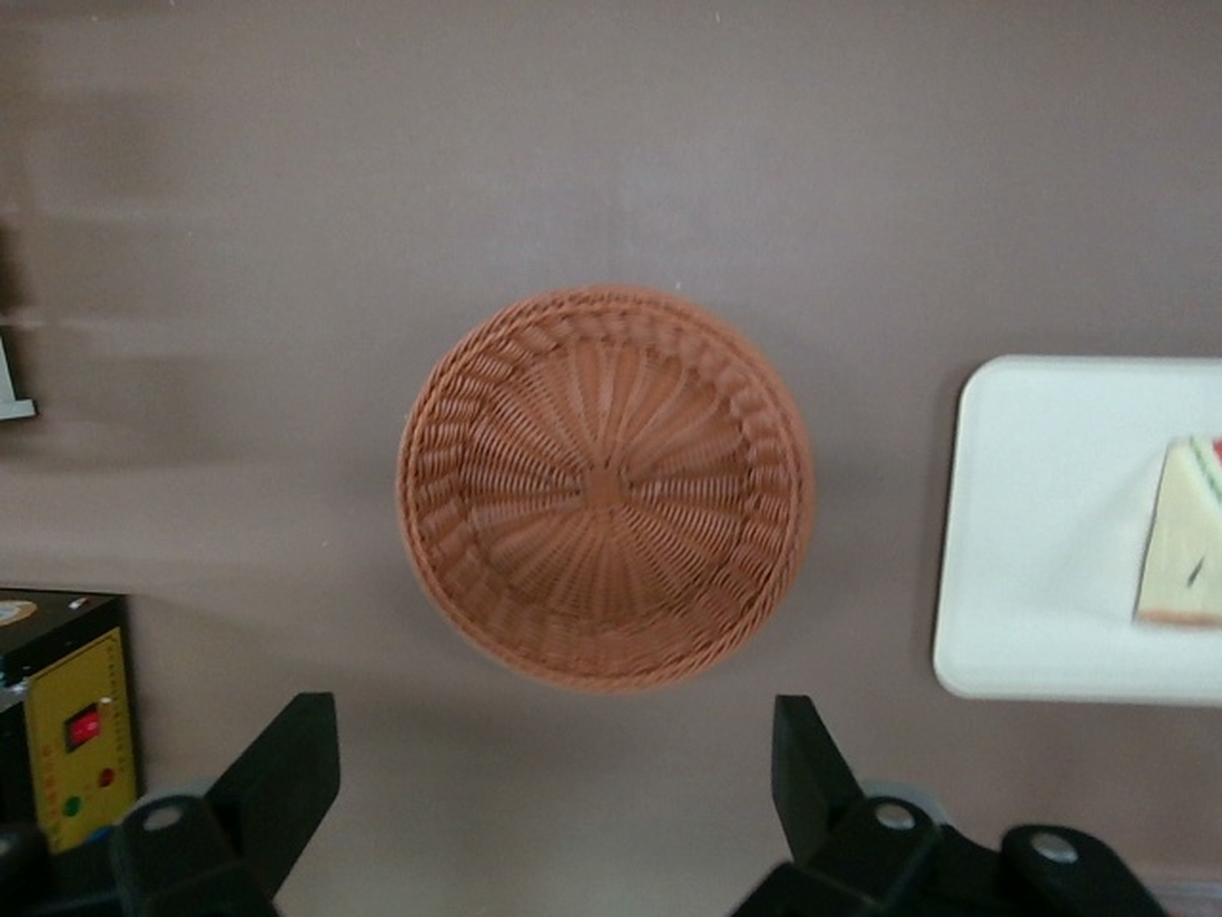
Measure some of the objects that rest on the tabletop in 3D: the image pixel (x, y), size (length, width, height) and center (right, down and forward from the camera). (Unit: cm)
- brown wicker basket: [600, 488], [28.2, 28.2, 5.8], [-0.4, 2.5, 54.3] cm

